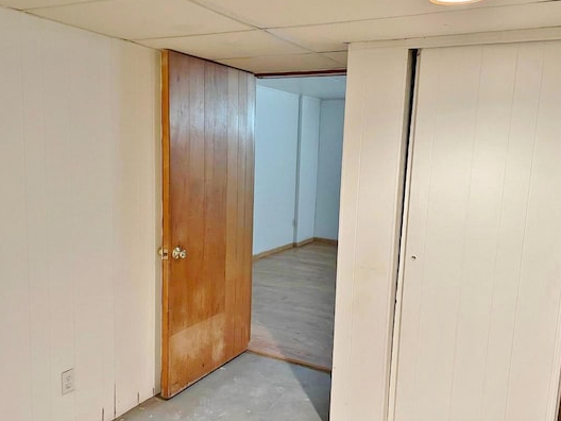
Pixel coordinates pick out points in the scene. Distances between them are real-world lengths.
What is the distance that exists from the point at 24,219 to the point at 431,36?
6.33ft

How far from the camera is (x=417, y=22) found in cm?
194

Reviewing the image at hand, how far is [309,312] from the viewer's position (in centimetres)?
450

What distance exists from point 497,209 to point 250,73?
185 centimetres

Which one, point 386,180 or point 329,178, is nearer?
point 386,180

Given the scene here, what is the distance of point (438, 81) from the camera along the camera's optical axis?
7.37ft

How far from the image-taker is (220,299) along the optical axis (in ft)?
10.7

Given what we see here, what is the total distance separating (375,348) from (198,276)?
1152 mm

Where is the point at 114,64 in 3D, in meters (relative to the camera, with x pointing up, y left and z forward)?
(0.73, 0.83, 2.43)

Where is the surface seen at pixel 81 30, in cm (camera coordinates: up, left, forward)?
(82, 91, 223)

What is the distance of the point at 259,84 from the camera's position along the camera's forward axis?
5.87 m

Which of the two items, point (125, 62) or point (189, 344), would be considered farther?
point (189, 344)

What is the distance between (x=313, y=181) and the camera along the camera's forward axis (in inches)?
301

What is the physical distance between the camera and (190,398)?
2.91 metres

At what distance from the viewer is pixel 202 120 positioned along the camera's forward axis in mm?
2902

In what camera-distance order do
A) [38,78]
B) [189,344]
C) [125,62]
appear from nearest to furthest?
1. [38,78]
2. [125,62]
3. [189,344]

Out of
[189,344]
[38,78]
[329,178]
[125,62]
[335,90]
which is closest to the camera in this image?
[38,78]

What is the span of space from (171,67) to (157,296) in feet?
4.26

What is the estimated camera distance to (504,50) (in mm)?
2118

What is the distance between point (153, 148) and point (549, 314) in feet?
6.91

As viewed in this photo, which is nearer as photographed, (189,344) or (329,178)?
(189,344)

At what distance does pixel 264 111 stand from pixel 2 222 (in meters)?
4.58

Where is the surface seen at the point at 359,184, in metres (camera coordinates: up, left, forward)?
(0.13, -0.39, 2.43)
